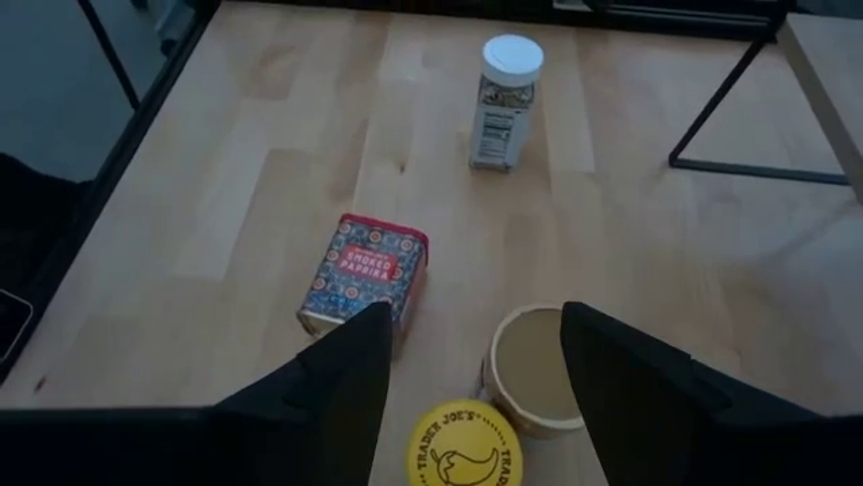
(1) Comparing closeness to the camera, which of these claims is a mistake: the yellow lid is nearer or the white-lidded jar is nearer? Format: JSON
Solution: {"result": "the white-lidded jar is nearer"}
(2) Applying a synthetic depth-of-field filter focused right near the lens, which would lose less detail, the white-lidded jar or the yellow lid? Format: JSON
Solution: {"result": "the yellow lid"}
